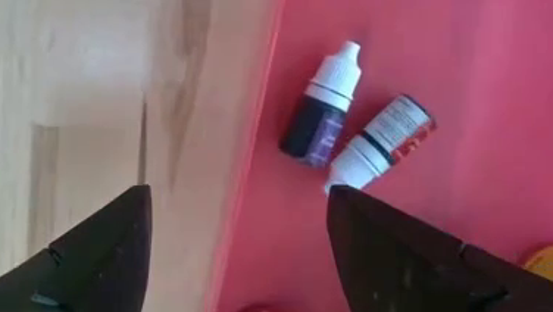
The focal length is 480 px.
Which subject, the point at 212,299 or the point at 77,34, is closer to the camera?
the point at 77,34

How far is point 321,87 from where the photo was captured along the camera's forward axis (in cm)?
18.4

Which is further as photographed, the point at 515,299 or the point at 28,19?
the point at 28,19

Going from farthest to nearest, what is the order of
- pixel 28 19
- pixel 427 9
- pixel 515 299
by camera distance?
pixel 427 9 → pixel 28 19 → pixel 515 299

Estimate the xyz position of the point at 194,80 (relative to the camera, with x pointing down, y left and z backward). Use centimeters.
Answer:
(-3.0, 3.3, -18.8)

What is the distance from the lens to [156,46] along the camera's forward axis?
0.599ft

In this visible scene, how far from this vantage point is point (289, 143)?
0.189m

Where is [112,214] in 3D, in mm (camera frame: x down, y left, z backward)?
(11, 31, -87)

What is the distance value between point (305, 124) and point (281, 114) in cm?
1.5

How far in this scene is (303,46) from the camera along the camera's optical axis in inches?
7.60

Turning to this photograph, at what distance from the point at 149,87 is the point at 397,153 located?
100 mm

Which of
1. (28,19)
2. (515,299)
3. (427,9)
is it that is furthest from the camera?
(427,9)

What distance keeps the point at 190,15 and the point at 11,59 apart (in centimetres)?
7.3

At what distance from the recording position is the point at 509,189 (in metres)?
0.221

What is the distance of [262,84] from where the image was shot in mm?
193

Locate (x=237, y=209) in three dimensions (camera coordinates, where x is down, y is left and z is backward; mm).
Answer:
(22, 17, -201)

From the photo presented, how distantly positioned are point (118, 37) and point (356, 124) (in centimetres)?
10.2

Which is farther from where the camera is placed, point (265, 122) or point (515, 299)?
point (265, 122)

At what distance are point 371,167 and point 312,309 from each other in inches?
2.76

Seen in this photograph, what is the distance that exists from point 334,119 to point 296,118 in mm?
14

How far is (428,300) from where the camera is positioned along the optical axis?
79mm

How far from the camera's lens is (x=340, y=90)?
18.3 cm

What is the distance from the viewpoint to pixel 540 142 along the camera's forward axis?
219mm
